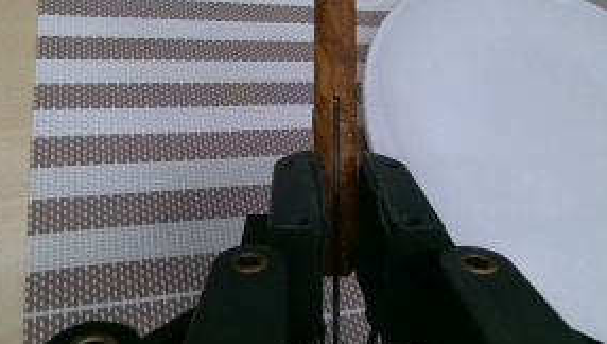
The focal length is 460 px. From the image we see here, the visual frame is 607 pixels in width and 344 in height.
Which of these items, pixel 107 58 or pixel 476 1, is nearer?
pixel 107 58

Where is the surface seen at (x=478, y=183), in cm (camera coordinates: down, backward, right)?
(0.5, -18.0, 6.8)

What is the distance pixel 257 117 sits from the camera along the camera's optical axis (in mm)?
176

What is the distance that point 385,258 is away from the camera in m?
0.08

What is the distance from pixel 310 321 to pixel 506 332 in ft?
0.11

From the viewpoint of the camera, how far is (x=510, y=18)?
0.760ft

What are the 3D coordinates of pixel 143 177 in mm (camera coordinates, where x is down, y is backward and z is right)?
(2, -152, -53)

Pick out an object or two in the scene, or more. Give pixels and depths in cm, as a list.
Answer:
- white plate (540, 147): 19.9 cm
- striped placemat (166, 75): 17.5 cm
- wooden-handled knife (336, 43): 10.1 cm

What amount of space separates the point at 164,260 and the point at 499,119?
15.0 cm

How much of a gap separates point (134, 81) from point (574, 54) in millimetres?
213

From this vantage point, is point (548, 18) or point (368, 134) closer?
point (368, 134)

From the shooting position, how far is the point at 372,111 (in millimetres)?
168

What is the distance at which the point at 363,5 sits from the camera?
0.742ft

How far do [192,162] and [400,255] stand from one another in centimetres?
9.9

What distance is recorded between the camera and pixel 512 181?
7.31 inches

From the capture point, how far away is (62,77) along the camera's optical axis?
0.536 ft

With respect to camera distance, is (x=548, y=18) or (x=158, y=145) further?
(x=548, y=18)

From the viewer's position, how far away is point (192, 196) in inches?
6.02
